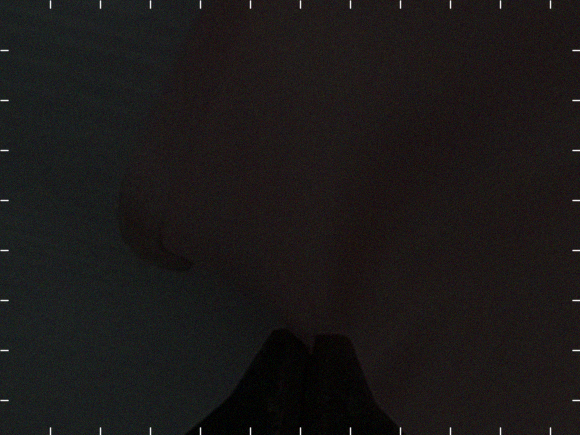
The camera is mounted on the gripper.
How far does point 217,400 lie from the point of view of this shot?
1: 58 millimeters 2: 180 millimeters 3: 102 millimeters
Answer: 2
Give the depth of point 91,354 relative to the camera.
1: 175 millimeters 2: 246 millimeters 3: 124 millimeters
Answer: 1
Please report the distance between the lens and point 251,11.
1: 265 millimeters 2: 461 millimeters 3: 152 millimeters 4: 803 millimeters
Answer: 3
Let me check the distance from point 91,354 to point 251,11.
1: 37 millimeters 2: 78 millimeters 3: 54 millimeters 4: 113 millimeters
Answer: 2
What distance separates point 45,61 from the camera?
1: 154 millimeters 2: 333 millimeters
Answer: 1
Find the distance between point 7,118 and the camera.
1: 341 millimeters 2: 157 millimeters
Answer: 2
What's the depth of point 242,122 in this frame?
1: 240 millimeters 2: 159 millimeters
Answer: 2
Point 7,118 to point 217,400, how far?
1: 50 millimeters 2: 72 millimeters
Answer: 2
